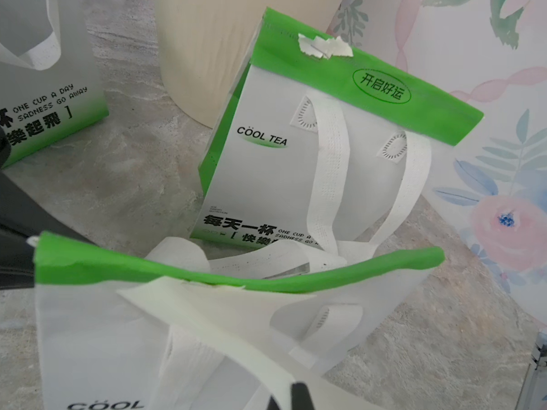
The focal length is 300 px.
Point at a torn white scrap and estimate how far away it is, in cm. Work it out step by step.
Position in the image: (320, 48)
Opposite edges: (299, 45), (351, 48)
Span in the image = √((351 − 299)² + (48 − 45)²) = 52 px
Real span ≈ 3.5 cm
Distance from the camera = focal length × real span ÷ span in the image = 300 × 3.5 ÷ 52 = 20.2 cm
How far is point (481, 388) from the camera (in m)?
0.485
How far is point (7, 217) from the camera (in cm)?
10.3
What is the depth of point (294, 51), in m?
0.198
